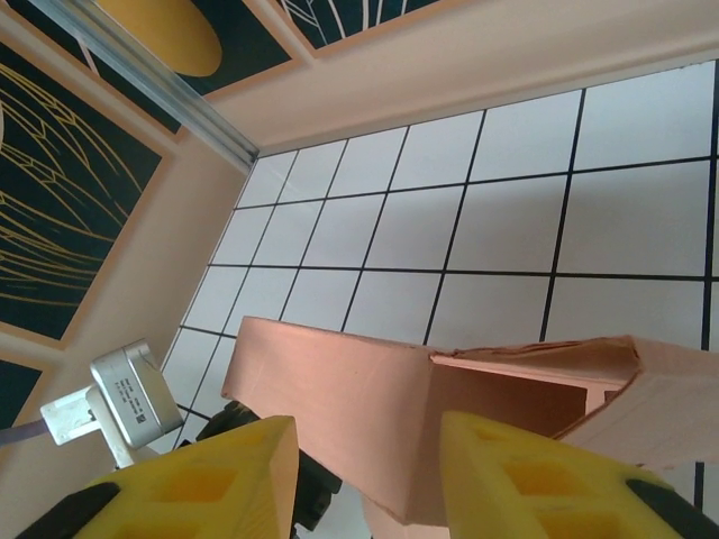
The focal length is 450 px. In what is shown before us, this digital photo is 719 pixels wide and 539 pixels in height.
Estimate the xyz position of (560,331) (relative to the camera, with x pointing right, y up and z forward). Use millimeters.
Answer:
(152, -44, 335)

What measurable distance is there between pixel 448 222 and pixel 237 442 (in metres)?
0.391

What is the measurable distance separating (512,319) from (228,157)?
593mm

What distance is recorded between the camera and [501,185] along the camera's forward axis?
16.81 inches

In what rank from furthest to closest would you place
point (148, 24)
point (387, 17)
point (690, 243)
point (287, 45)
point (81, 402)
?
1. point (148, 24)
2. point (287, 45)
3. point (387, 17)
4. point (690, 243)
5. point (81, 402)

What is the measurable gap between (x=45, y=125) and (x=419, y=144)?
487 millimetres

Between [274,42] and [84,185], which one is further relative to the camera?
[84,185]

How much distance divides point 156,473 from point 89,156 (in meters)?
0.678

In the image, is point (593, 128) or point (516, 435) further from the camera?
point (593, 128)

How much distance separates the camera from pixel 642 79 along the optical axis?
38.9 cm

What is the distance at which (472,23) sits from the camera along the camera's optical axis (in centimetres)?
43.7

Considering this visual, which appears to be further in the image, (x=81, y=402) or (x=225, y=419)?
(x=225, y=419)

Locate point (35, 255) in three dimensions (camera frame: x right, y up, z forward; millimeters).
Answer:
(-421, 24, 571)

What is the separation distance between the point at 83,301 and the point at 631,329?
0.653 meters

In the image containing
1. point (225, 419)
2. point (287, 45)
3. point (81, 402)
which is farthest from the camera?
point (287, 45)

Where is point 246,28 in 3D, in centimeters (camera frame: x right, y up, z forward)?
(-13.8, 30.2, 54.2)

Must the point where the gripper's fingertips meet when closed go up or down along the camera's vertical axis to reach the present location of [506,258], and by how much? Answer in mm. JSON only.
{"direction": "up", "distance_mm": 48}

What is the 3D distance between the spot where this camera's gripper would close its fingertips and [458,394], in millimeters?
27

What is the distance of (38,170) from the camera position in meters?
0.572

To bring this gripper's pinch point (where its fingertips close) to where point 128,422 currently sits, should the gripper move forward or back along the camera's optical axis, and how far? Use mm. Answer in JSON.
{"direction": "forward", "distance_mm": 90}

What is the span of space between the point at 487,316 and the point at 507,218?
0.096 metres

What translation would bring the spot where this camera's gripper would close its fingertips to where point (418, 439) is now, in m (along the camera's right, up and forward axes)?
(0.011, -0.003, 0.008)

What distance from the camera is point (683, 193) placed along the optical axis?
0.327 meters

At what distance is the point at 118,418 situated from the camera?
0.182 m

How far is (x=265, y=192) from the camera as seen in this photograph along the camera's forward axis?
67.6 cm

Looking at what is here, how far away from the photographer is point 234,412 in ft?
0.745

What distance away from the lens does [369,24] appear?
1.569 feet
